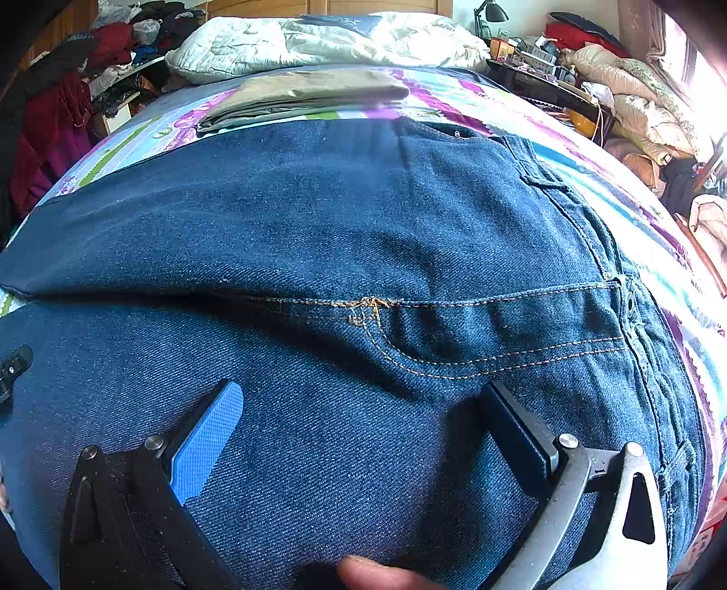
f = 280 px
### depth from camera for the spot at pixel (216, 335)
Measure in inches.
4.7

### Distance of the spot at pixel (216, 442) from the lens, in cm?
8.2

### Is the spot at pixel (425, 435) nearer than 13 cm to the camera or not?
yes

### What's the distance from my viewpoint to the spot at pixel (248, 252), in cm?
13.4

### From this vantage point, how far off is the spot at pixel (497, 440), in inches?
3.4

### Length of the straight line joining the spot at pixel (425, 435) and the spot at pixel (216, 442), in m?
0.078

